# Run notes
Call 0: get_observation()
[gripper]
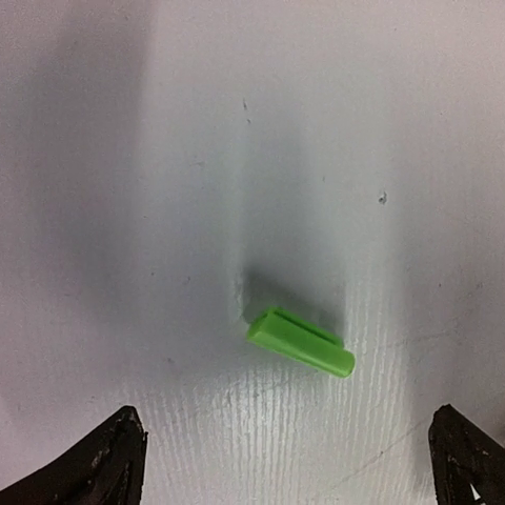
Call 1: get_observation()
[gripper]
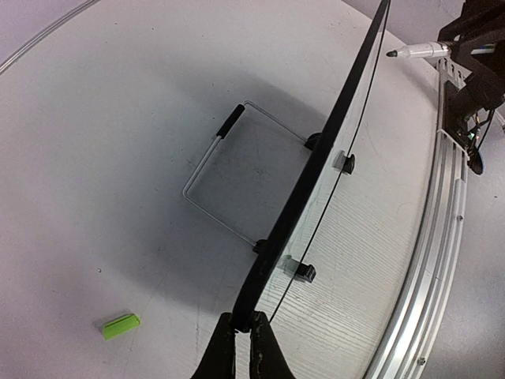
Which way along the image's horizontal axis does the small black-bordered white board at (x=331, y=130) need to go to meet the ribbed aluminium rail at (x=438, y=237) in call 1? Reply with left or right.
Right.
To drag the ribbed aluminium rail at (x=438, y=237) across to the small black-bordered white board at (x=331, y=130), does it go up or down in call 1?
Up.
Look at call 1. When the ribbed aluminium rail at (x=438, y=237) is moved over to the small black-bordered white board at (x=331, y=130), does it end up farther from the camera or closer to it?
Closer.
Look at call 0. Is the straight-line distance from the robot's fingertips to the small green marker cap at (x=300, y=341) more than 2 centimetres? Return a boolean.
True
